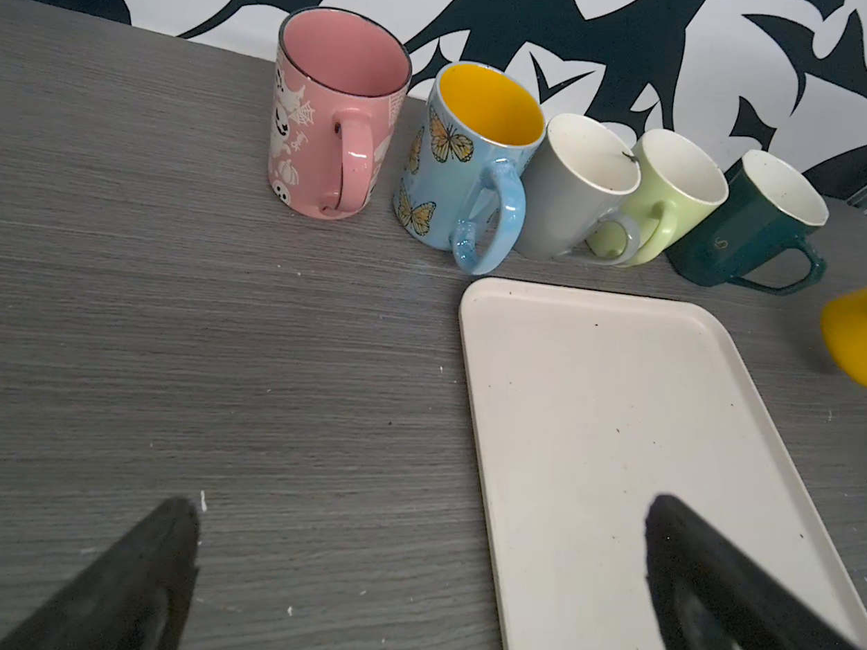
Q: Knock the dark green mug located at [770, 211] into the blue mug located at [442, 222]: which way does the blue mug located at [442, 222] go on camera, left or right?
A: Left.
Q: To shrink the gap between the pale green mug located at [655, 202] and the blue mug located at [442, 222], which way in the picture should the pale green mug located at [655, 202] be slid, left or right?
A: Left.
